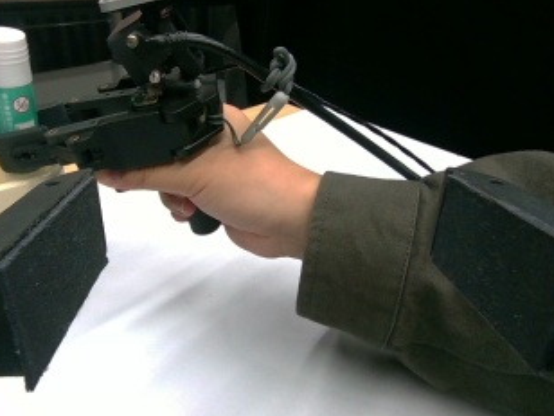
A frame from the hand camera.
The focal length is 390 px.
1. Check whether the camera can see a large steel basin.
no
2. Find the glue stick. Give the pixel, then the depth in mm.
2,74, 203 mm
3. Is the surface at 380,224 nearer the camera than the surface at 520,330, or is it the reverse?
surface at 520,330
